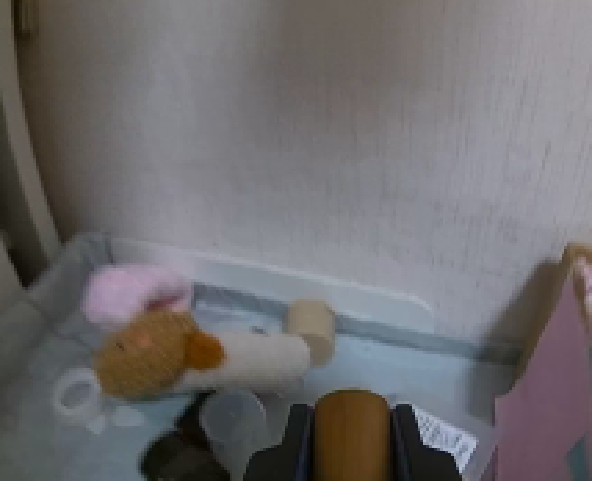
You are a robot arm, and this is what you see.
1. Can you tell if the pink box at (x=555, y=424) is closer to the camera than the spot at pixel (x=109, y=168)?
Yes.
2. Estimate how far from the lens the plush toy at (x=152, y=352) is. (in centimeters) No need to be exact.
18
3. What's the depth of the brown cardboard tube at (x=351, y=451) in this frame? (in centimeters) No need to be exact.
9
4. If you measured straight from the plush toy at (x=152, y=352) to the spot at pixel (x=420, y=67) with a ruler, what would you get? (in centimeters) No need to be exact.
17
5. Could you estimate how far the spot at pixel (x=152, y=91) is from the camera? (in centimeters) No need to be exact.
20
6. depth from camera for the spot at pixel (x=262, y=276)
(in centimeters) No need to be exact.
24
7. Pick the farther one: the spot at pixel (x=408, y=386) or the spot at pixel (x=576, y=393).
spot at pixel (x=408, y=386)
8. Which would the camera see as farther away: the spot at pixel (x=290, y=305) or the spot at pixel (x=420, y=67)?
spot at pixel (x=290, y=305)
